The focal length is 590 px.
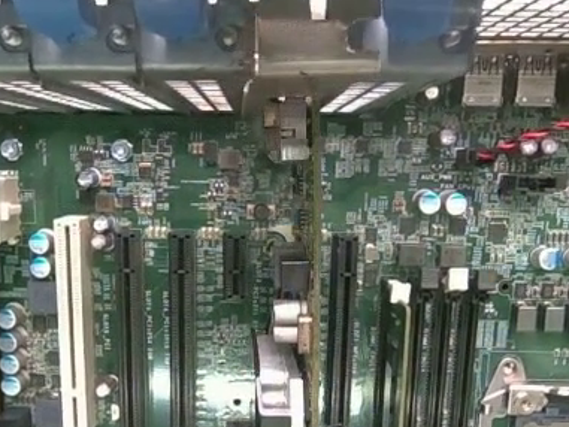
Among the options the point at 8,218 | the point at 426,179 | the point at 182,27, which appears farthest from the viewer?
the point at 426,179

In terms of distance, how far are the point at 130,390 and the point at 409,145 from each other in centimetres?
14.4

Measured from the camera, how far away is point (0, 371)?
22.3cm

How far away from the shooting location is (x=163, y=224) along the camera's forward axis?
0.735 feet

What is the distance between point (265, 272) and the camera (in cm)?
22.6

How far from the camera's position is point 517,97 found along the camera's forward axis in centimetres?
20.9

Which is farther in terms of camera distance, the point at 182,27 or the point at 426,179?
the point at 426,179

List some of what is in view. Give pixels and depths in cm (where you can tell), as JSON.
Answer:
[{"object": "motherboard", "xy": [220, 184], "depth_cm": 22.3}, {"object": "gpu", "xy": [280, 406]}]

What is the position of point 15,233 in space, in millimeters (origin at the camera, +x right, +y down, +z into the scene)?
(-101, 7, 215)

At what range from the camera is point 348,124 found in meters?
0.223

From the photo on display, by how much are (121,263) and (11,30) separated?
12.0 cm

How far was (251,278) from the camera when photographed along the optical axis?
0.740ft

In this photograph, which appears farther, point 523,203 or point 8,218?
point 523,203

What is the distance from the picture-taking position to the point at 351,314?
0.736 ft

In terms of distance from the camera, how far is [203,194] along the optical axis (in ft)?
0.732

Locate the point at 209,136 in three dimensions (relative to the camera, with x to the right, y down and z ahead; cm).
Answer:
(-2.8, -2.8, 22.2)

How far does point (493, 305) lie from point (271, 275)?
87mm
